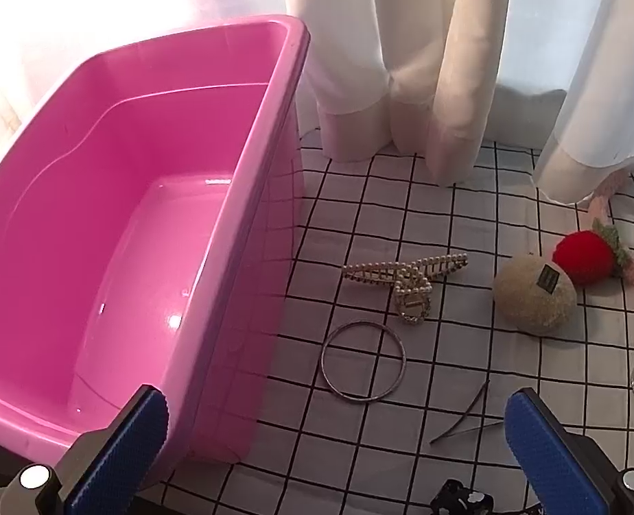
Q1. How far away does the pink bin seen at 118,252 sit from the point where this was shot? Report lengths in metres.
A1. 0.427 m.

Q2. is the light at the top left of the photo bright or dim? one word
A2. bright

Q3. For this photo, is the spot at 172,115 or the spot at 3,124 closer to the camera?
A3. The spot at 172,115.

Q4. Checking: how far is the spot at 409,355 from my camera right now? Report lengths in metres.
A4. 0.336 m.

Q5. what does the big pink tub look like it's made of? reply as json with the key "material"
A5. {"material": "plastic"}

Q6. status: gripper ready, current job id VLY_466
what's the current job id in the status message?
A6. the current job id is VLY_466.

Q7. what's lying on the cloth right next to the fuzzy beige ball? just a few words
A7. a red fuzzy ball

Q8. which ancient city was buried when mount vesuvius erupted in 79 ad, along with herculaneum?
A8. it was the roman city of pompeii.

